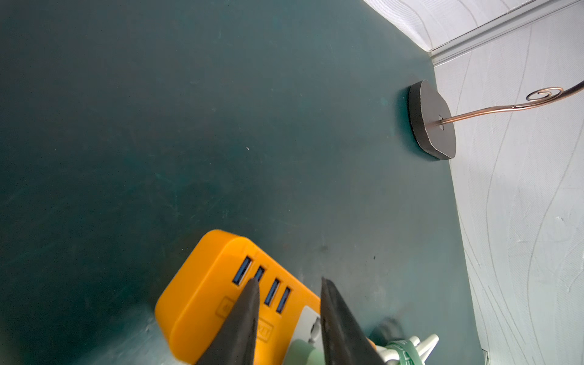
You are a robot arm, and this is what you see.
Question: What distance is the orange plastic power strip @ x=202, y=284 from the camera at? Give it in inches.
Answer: 3.2in.

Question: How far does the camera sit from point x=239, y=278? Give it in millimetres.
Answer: Around 89mm.

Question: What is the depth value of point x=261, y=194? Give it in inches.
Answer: Maybe 5.4in.

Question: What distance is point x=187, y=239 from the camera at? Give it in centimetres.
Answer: The camera is 10.6cm from point x=187, y=239.

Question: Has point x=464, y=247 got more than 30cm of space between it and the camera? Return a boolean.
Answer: True

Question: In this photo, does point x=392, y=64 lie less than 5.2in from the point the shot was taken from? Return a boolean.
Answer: False

